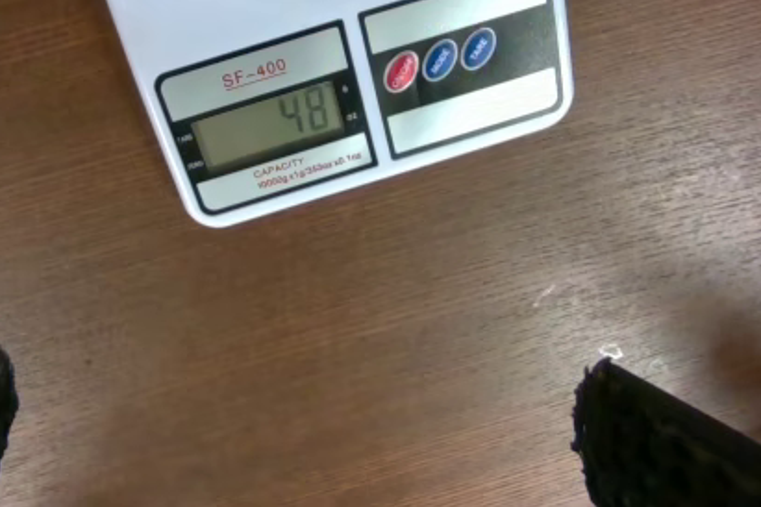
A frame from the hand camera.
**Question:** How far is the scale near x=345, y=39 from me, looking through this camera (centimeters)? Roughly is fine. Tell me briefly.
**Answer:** Estimated at 21 cm.

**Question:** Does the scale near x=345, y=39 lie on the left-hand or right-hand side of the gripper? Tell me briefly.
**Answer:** Right, that's it.

